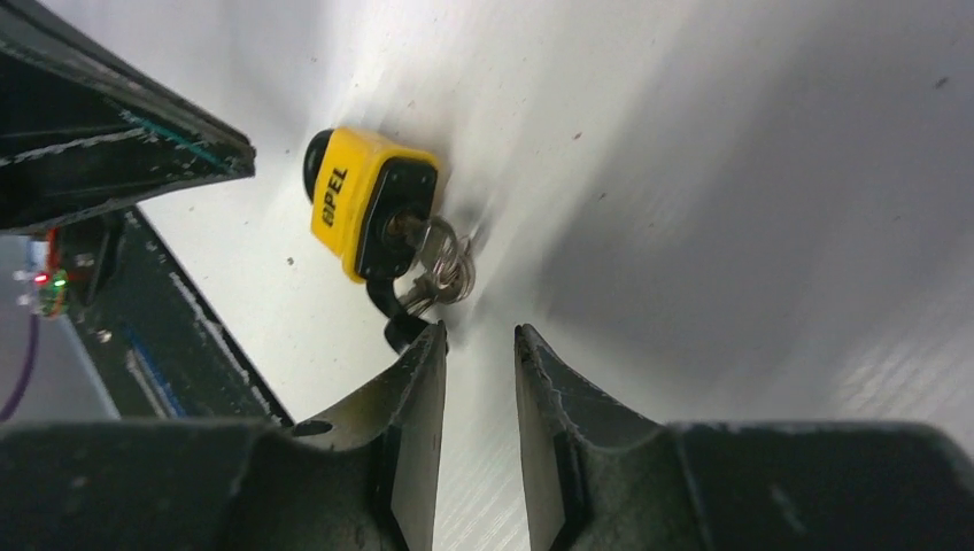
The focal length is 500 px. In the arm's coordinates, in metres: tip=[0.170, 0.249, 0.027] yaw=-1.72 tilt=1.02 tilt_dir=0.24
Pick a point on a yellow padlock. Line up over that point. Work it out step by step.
Yellow padlock: pixel (370, 177)
Spot straight below the gripper: (510, 328)
Gap right in the image ~ -0.034 m
Gap up in the image ~ 0.049 m
Image right, in the arm's axes = (cos(yaw), sin(yaw)) = (cos(-1.72), sin(-1.72)) = (-0.149, -0.989)
Image up, in the arm's axes = (-sin(yaw), cos(yaw)) = (0.989, -0.149)
Move = gap right * image right + gap up * image up = -0.034 * (-0.149, -0.989) + 0.049 * (0.989, -0.149) = (0.054, 0.026) m
Target = tip + move = (0.170, 0.249) + (0.054, 0.026) = (0.224, 0.275) m
Length of the move = sqrt(0.054**2 + 0.026**2) = 0.060 m
Lined up before moving (within 0.02 m)? 0.060 >= 0.02, so no
